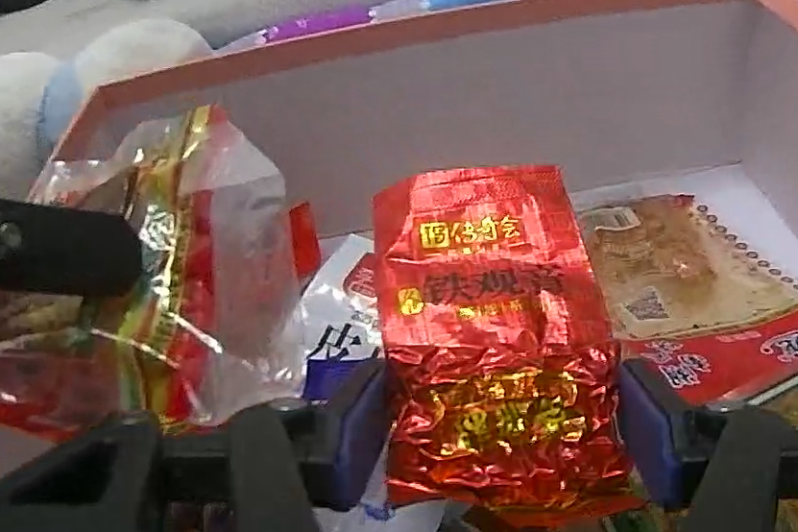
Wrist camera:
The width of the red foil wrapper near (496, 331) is five centimetres.
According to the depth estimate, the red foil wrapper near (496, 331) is fourteen centimetres from the camera.
